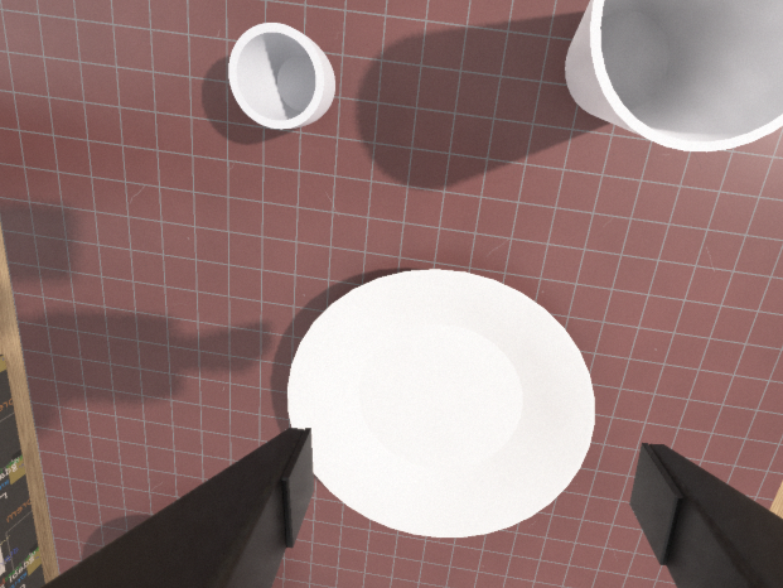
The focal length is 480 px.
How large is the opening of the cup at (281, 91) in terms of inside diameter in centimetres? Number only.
3.9
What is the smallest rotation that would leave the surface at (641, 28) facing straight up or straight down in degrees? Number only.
0
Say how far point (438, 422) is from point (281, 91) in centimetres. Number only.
22.4
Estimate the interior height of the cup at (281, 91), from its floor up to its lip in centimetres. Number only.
3.7
